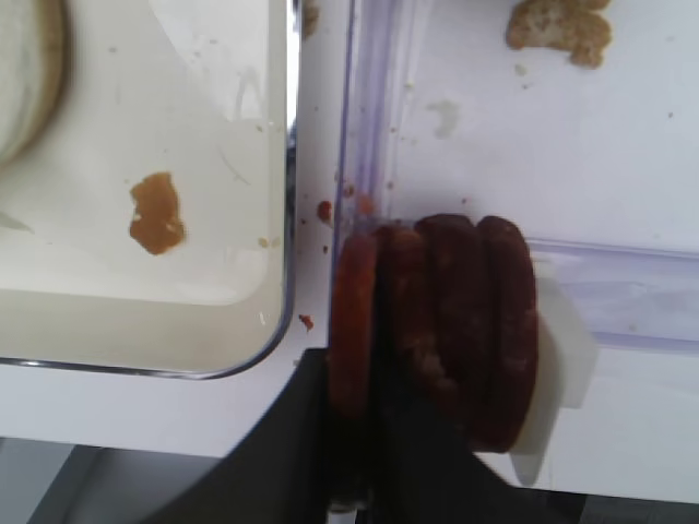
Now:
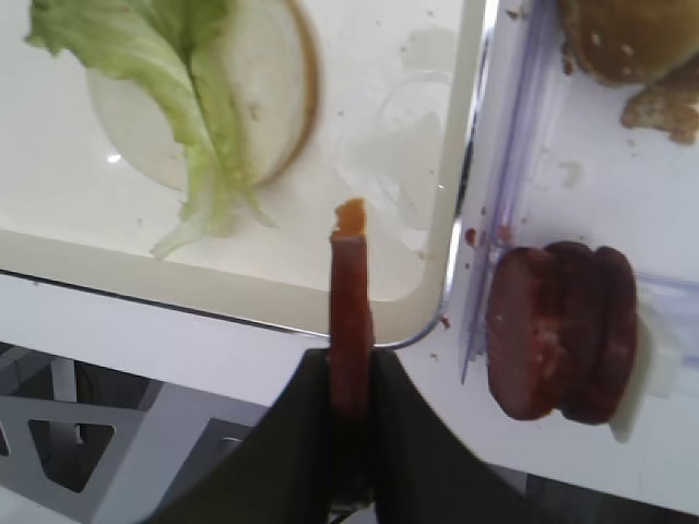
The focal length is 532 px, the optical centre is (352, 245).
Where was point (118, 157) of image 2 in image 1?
out of view
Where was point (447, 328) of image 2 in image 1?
[310, 328]
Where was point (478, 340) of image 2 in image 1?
hidden
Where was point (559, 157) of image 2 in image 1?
[428, 96]
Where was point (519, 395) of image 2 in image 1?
hidden
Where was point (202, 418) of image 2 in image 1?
hidden
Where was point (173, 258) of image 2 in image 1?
out of view
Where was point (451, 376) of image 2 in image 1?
hidden
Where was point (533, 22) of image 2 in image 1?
out of view
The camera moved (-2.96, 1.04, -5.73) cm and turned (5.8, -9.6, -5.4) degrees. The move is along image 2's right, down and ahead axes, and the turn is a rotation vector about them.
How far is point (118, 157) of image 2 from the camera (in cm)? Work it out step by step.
In image 1: out of view, so can't triangulate
Depth by eye ≈ 23.8 cm
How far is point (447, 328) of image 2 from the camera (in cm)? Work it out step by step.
In image 1: (310, 328)
Lens distortion: small
With the camera's turn undone = (310, 328) rotated by (-5.8, 9.6, 5.4) degrees = (389, 384)
Shift in x = 389 − 447 = -58 px
Pixels from centre = 389 − 352 = 37 px
Depth = (focal length × move right − pixels from centre × move ahead) ÷ shift = (532 × (-2.96) − 37 × (-5.73)) ÷ (-58) = (-1574.72 − (-212.01)) ÷ (-58) = -1362.71 ÷ (-58) = 23.5 cm
